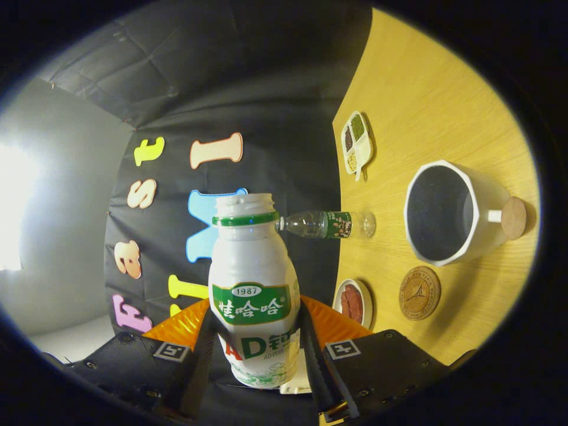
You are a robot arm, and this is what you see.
Would you say the white bottle at 252,284 or the surface at 296,203 is farther from the camera? Answer: surface at 296,203
The surface at 361,149 is it farther from camera than the surface at 249,105? Return a boolean. Answer: false
the camera and the surface at 370,125 more than 0.2m apart? Return a boolean. Answer: true
Measure how far the surface at 125,247 and the surface at 414,207 are from each other. (Unit: m) Number only. Answer: 1.177
Taking 0.41m as the threshold, is the surface at 125,247 beyond it from the camera? Return a boolean. Answer: true
Compare the surface at 272,355 with the surface at 414,207: which one is closer to the camera? Answer: surface at 272,355
Straight-line distance, the surface at 249,105 to the white bottle at 252,284? (Unit: m) Number only. Answer: 0.956
